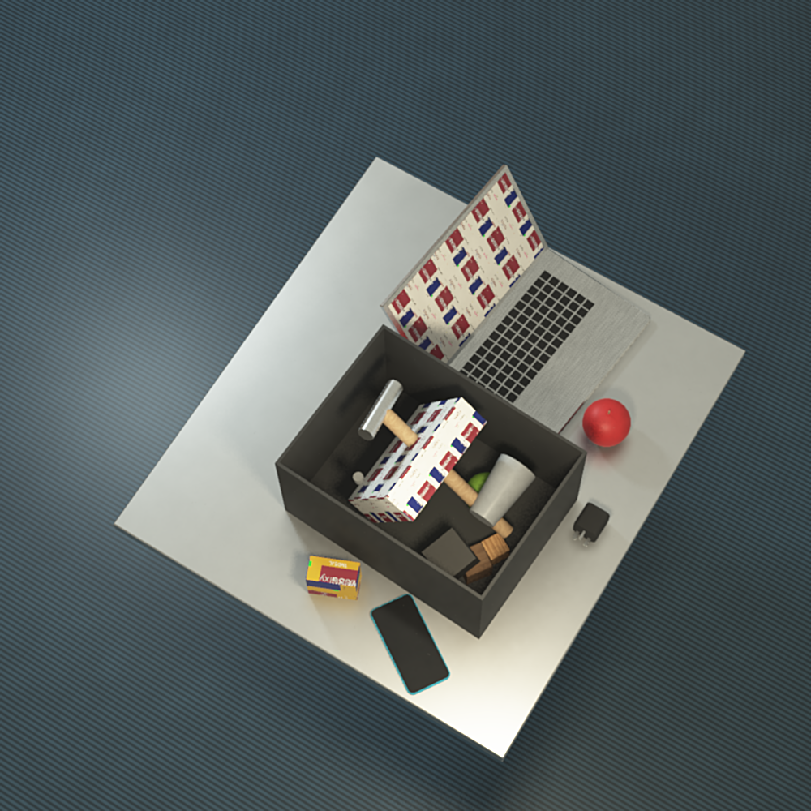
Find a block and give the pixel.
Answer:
(495, 548)

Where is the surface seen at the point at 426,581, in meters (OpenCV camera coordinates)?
(0.035, 0.283, 2.882)

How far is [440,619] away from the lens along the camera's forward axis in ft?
9.804

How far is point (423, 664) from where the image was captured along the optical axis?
2950mm

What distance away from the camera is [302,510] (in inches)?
118.00

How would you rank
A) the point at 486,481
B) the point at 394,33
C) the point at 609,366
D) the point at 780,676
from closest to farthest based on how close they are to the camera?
1. the point at 486,481
2. the point at 609,366
3. the point at 780,676
4. the point at 394,33

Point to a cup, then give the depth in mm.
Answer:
(501, 490), 2936 mm

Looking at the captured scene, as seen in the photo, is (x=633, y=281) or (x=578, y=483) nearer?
(x=578, y=483)

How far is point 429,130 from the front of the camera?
167.02 inches

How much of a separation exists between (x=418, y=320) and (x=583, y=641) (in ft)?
3.255

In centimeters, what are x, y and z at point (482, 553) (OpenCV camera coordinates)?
(12.7, 24.6, 298.1)

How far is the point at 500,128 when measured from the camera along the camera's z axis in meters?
4.241

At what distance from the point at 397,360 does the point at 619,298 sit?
17.47 inches

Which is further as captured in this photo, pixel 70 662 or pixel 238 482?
pixel 70 662

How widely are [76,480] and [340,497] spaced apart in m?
1.028

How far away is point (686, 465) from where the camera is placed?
12.790 ft

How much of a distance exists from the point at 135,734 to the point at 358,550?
37.29 inches

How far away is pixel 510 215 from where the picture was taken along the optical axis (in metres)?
3.150

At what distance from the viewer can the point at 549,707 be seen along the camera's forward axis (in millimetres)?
3692
